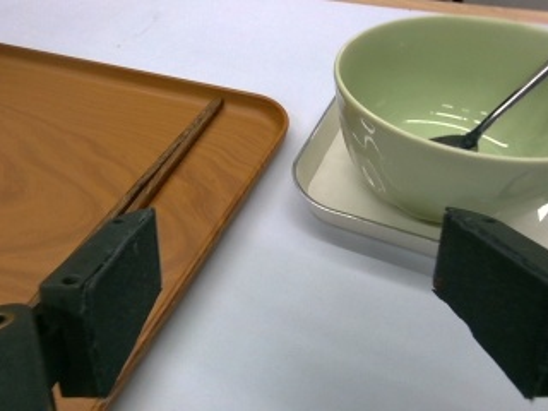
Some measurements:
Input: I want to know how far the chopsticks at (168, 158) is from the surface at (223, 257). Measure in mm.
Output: 80
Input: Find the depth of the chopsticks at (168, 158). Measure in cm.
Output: 22.5
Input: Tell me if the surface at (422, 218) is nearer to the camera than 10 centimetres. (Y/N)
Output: N
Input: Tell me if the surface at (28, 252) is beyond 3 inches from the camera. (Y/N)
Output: Y
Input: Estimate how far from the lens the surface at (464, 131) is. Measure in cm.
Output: 21.4
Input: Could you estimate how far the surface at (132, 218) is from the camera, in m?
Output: 0.090
